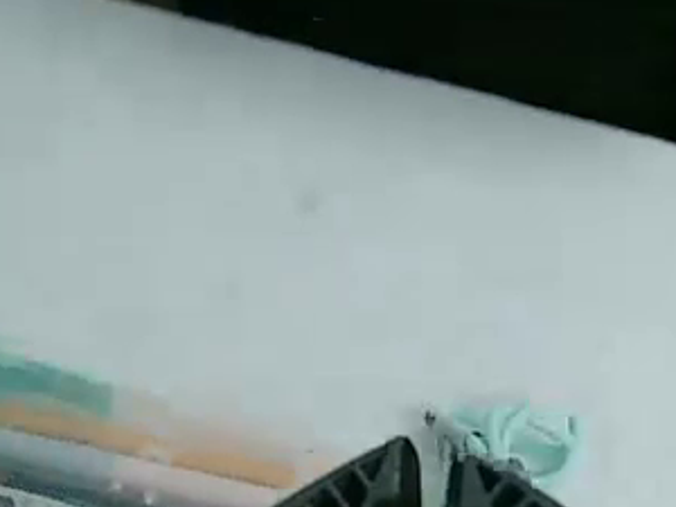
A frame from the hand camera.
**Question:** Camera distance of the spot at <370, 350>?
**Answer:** The depth is 0.446 meters.

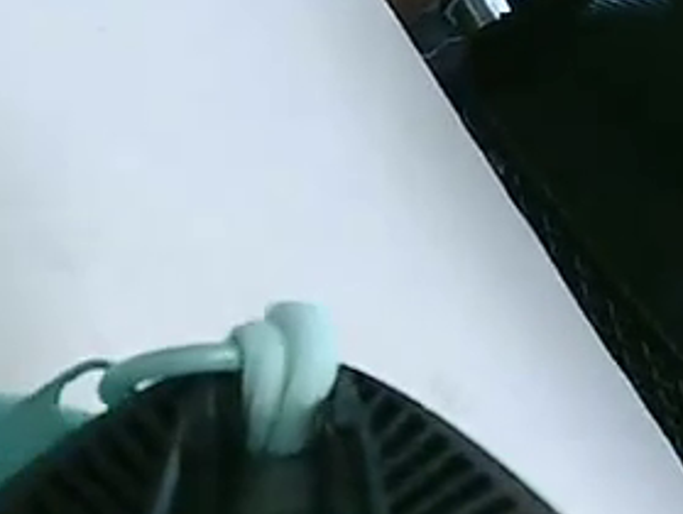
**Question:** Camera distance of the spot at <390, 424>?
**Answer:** The depth is 0.123 meters.

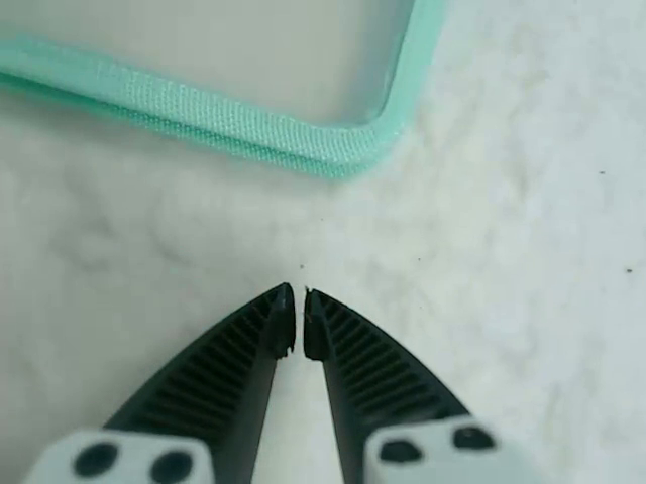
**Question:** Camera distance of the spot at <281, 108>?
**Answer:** The depth is 0.167 meters.

